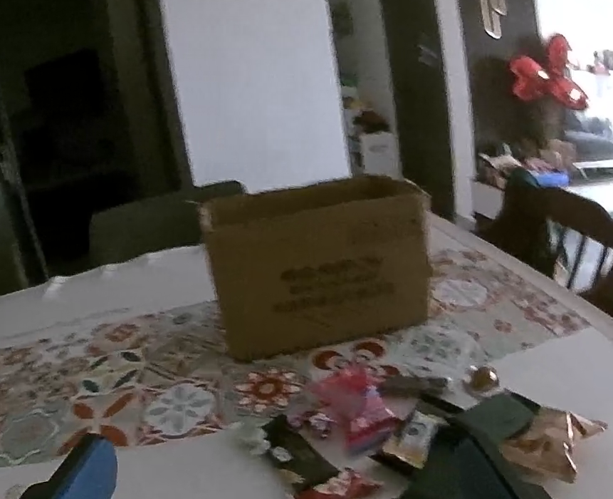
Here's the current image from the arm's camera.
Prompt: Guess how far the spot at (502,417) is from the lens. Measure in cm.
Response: 31.1 cm

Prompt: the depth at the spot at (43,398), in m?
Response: 0.431 m

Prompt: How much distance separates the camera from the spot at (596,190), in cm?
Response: 246.8 cm

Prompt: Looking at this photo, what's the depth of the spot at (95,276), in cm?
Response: 80.8 cm

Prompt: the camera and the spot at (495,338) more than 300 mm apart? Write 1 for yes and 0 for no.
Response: 1

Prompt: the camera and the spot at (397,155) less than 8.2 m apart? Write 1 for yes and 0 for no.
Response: 1

